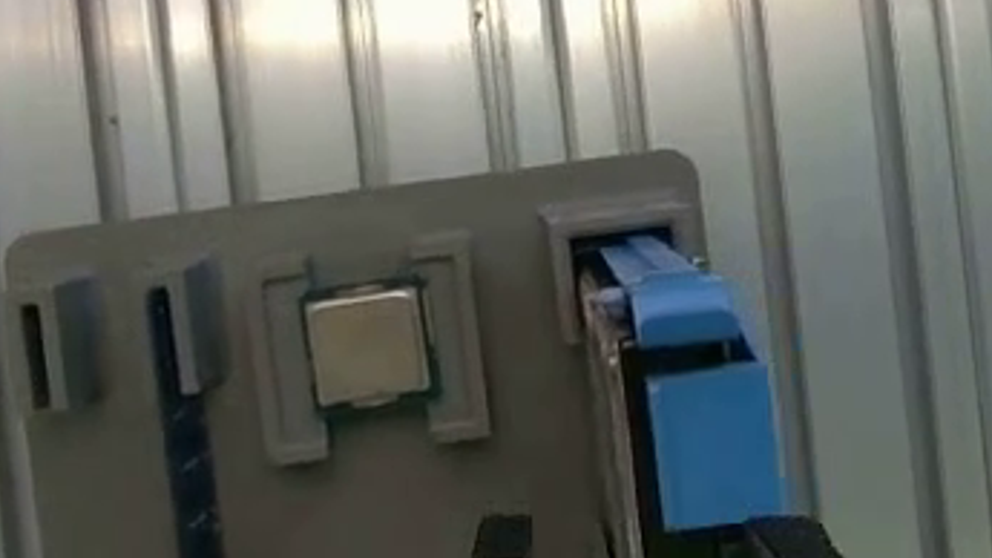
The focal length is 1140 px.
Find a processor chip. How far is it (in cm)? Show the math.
Location: (363, 346)
Edge pixels: (308, 353), (428, 340)
Apparent size = sqrt((428 - 308)^2 + (353 - 340)^2) = 121 px
Real size ≈ 3.4 cm
Distance from the camera = focal length * real size / apparent size = 1140 * 3.4 / 121 = 32.0 cm
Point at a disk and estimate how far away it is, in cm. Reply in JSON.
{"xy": [685, 383], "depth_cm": 19.0}
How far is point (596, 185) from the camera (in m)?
0.341
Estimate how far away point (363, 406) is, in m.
0.335
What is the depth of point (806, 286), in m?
0.352
